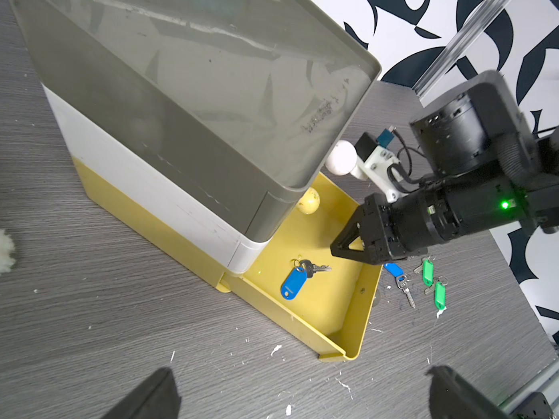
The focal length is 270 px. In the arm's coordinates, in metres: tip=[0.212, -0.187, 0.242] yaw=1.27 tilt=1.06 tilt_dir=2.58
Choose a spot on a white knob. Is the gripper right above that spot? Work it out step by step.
White knob: pixel (340, 161)
Going straight down, the gripper lands at: (206, 395)
Offset right in the image ≈ 0.059 m
Offset up in the image ≈ 0.162 m
Image right, in the arm's axes = (cos(yaw), sin(yaw)) = (cos(1.27), sin(1.27)) = (0.296, 0.955)
Image up, in the arm's axes = (-sin(yaw), cos(yaw)) = (-0.955, 0.296)
Move = offset right × image right + offset up × image up = 0.059 × (0.296, 0.955) + 0.162 × (-0.955, 0.296) = (-0.137, 0.104) m
Target = tip + move = (0.212, -0.187) + (-0.137, 0.104) = (0.075, -0.083) m
Length of the move = √((-0.137)² + 0.104²) = 0.172 m
Lined up (within 0.02 m)? 0.172 ≥ 0.02, so no
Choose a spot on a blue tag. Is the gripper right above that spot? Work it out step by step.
Blue tag: pixel (295, 281)
Going straight down, the gripper lands at: (206, 395)
Offset right in the image ≈ 0.096 m
Offset up in the image ≈ 0.128 m
Image right, in the arm's axes = (cos(yaw), sin(yaw)) = (cos(1.27), sin(1.27)) = (0.296, 0.955)
Image up, in the arm's axes = (-sin(yaw), cos(yaw)) = (-0.955, 0.296)
Move = offset right × image right + offset up × image up = 0.096 × (0.296, 0.955) + 0.128 × (-0.955, 0.296) = (-0.094, 0.130) m
Target = tip + move = (0.212, -0.187) + (-0.094, 0.130) = (0.118, -0.057) m
Length of the move = √((-0.094)² + 0.130²) = 0.160 m
Lined up (within 0.02 m)? 0.160 ≥ 0.02, so no
